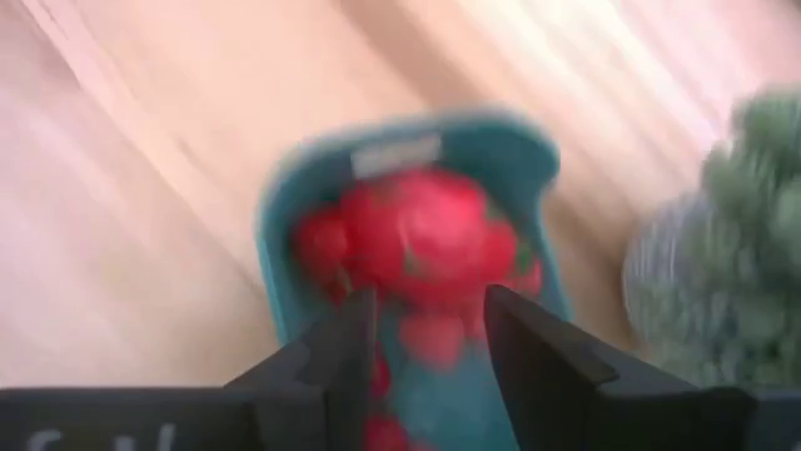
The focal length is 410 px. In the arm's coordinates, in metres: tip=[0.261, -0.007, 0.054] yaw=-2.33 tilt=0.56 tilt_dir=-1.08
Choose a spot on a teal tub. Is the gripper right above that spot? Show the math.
Teal tub: pixel (484, 144)
Going straight down, the gripper lands at: (410, 296)
Gap right in the picture: about 0.025 m
Gap up in the picture: about 0.054 m
Picture right, in the arm's axes = (cos(yaw), sin(yaw)) = (cos(-2.33), sin(-2.33)) = (-0.688, -0.725)
Picture up, in the arm's axes = (-sin(yaw), cos(yaw)) = (0.725, -0.688)
Move = gap right * picture right + gap up * picture up = 0.025 * (-0.688, -0.725) + 0.054 * (0.725, -0.688) = (0.022, -0.055) m
Goal = tip + move = (0.261, -0.007) + (0.022, -0.055) = (0.283, -0.062) m
Distance to move = sqrt(0.022^2 + (-0.055)^2) = 0.059 m
Lined up (within 0.02 m)? 0.059 >= 0.02, so no
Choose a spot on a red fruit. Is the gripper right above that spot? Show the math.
Red fruit: pixel (432, 332)
Going straight down, the gripper lands at: (410, 296)
Gap right in the picture: about 0.012 m
Gap up in the picture: about -0.014 m
Picture right, in the arm's axes = (cos(yaw), sin(yaw)) = (cos(-2.33), sin(-2.33)) = (-0.688, -0.725)
Picture up, in the arm's axes = (-sin(yaw), cos(yaw)) = (0.725, -0.688)
Move = gap right * picture right + gap up * picture up = 0.012 * (-0.688, -0.725) + (-0.014) * (0.725, -0.688) = (-0.018, 0.001) m
Goal = tip + move = (0.261, -0.007) + (-0.018, 0.001) = (0.243, -0.006) m
Distance to move = sqrt((-0.018)^2 + 0.001^2) = 0.018 m
Lined up (within 0.02 m)? 0.018 < 0.02, so yes
